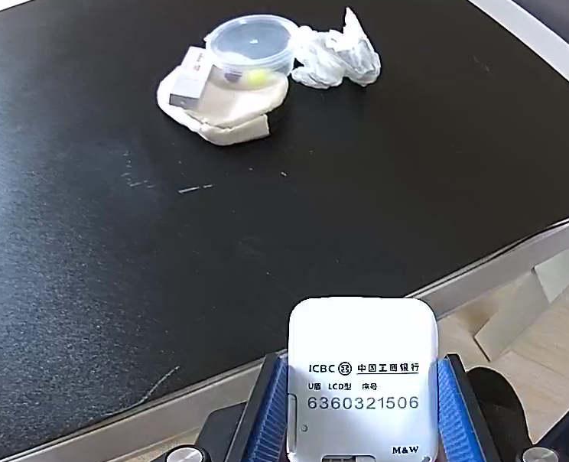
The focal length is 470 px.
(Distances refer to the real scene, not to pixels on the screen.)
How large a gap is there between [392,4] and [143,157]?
30.3 centimetres

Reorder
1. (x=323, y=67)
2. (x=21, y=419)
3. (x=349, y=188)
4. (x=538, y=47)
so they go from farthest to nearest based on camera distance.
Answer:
(x=538, y=47) → (x=323, y=67) → (x=349, y=188) → (x=21, y=419)

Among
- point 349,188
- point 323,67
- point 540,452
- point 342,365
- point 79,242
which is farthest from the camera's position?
point 323,67

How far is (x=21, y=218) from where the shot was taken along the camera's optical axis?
0.771 feet

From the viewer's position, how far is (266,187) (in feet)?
0.845

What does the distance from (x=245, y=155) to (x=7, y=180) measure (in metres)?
0.150

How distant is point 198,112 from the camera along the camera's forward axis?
0.269 m

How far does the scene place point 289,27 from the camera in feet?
0.942

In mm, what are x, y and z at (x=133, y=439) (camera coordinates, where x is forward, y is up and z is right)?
(186, -89, -70)

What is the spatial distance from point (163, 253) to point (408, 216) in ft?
0.432

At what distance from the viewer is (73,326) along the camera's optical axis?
200 mm

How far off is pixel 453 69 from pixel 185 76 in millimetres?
217

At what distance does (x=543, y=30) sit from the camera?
44.6cm

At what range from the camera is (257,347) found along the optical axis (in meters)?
0.200

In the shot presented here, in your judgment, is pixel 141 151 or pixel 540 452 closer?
pixel 540 452

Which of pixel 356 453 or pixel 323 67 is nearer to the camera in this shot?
pixel 356 453

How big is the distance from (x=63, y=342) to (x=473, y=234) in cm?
21.9

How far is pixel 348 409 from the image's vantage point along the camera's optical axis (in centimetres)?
11.2

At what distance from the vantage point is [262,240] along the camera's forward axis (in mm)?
236

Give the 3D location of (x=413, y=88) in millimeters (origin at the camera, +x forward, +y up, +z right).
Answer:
(331, 108, 93)

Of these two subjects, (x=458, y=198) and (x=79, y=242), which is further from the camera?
(x=458, y=198)

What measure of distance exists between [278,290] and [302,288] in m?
0.011

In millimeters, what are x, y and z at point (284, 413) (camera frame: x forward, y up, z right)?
(109, -44, -1)
